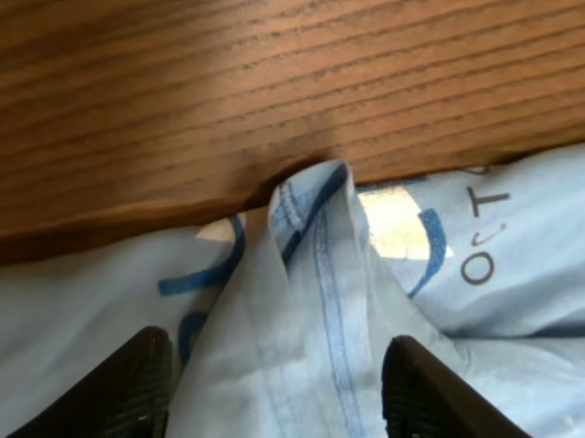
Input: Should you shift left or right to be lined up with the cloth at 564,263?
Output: From what I can see, right.
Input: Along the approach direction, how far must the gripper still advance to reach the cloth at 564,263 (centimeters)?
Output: The cloth at 564,263: 9.6 cm.
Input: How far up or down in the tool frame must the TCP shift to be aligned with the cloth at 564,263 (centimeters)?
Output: It's 4.8 cm down in the gripper's frame.
